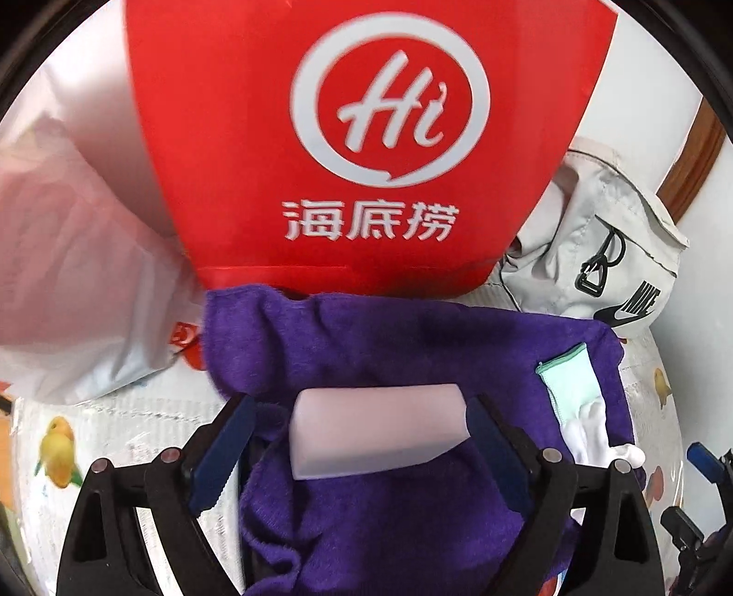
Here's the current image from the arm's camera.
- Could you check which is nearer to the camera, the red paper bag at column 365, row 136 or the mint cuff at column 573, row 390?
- the red paper bag
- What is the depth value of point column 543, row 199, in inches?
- 7.8 inches
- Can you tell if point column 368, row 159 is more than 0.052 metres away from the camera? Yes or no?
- yes
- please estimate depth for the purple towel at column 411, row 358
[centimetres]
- 19.2 centimetres
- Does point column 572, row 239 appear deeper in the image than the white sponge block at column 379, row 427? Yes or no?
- yes
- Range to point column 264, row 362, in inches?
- 6.0 inches
